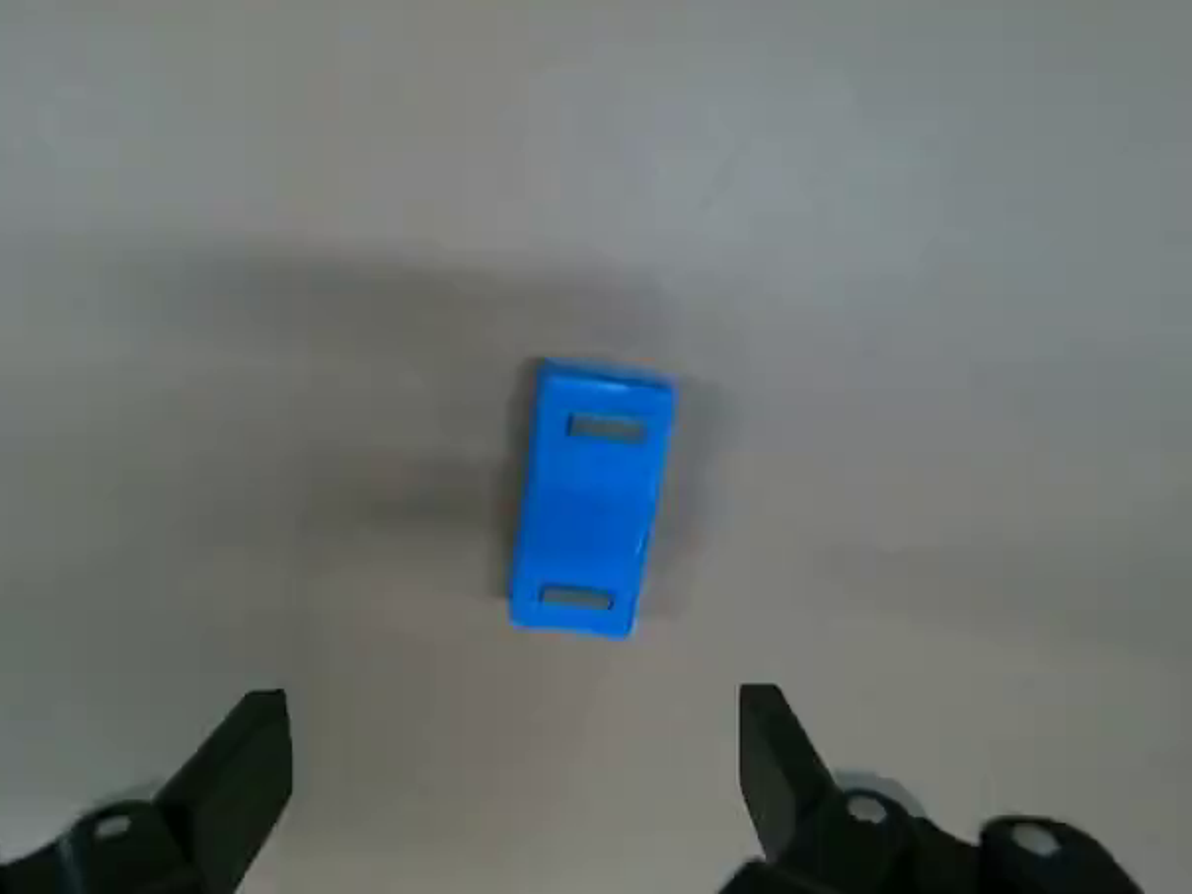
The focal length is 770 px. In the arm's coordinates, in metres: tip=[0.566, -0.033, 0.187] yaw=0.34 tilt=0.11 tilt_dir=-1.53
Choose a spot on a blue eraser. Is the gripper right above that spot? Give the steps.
Blue eraser: at (602, 419)
Going straight down, the gripper lands at: (553, 485)
Gap right in the image: about 0.018 m
Gap up in the image: about 0.025 m
Image right, in the arm's axes = (cos(yaw), sin(yaw)) = (cos(0.34), sin(0.34)) = (0.943, 0.333)
Image up, in the arm's axes = (-sin(yaw), cos(yaw)) = (-0.333, 0.943)
Move = gap right * image right + gap up * image up = 0.018 * (0.943, 0.333) + 0.025 * (-0.333, 0.943) = (0.009, 0.030) m
New position = tip + move = (0.566, -0.033) + (0.009, 0.030) = (0.575, -0.003) m
Length of the move = sqrt(0.009^2 + 0.030^2) = 0.031 m
Lined up (within 0.02 m)? 0.031 >= 0.02, so no
